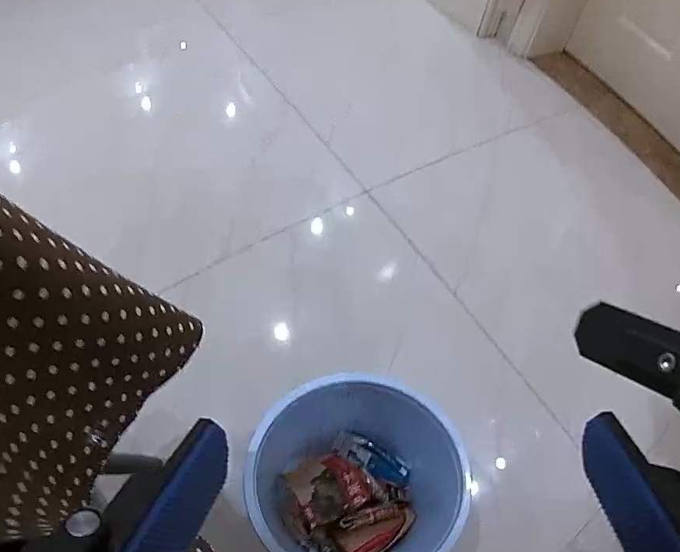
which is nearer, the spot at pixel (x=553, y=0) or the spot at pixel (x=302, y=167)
The spot at pixel (x=302, y=167).

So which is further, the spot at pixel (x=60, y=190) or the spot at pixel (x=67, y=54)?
The spot at pixel (x=67, y=54).

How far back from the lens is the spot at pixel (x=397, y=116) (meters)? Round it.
1.2 meters.

